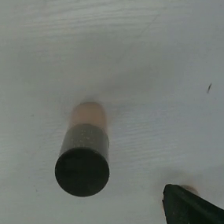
Question: Tell me how far into the scene the black-capped tan bottle @ [82, 152] sits, measured from the camera. Report lengths in millimetres. No need to be exact. Write numbers in words.
Answer: one hundred sixty-two millimetres

Question: is the spot at pixel [59, 194] further away than 400 millimetres from cam
Answer: no

Question: Work out how far the spot at pixel [222, 38] is from the camera's viewpoint. Report lengths in millimetres. No need to be exact. Write numbers in words.
Answer: two hundred sixty-seven millimetres

Question: Guess how far the spot at pixel [28, 67] is from the lens. Report lengths in millimetres. No need to be exact. Write numbers in words.
Answer: two hundred sixty-one millimetres

